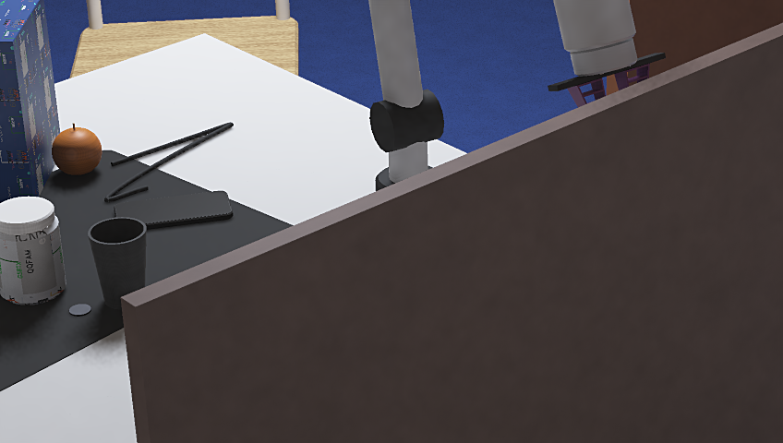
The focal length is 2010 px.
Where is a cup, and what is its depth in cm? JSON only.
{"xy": [119, 257], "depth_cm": 223.7}
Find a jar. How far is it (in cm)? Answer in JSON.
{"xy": [30, 251], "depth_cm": 225.6}
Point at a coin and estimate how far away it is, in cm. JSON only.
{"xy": [79, 310], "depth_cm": 227.4}
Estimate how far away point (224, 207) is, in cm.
247.6
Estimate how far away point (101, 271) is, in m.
2.258
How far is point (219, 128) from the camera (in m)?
2.686
